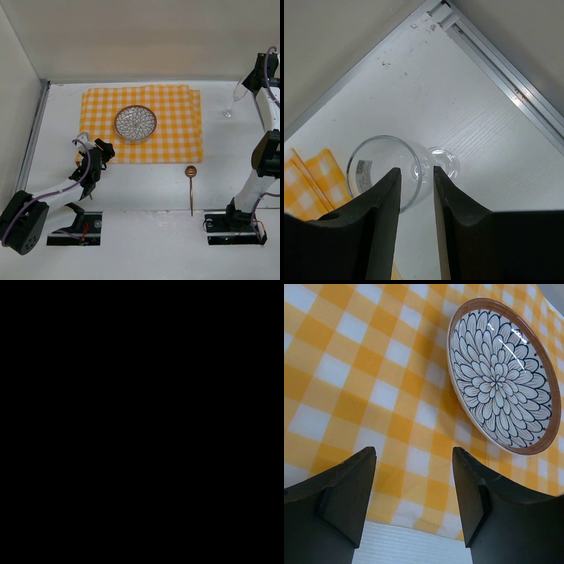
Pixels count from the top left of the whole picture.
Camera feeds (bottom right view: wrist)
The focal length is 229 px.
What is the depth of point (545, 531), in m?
0.047
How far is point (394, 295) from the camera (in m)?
0.254
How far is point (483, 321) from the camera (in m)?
0.302
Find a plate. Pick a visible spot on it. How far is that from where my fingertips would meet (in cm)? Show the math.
Where the fingertips would meet: pixel (417, 452), depth ≈ 14.9 cm
Plate: pixel (503, 378), depth ≈ 31.6 cm
Forward = object depth − fingertip depth = 31.6 − 14.9 = 16.7 cm
Right of the fingertips ≈ 11.3 cm
Down from the fingertips ≈ -8.4 cm
Distance = √(forward² + right² + down²) = √(16.7² + 11.3² + (-8.4)²) = 21.8 cm
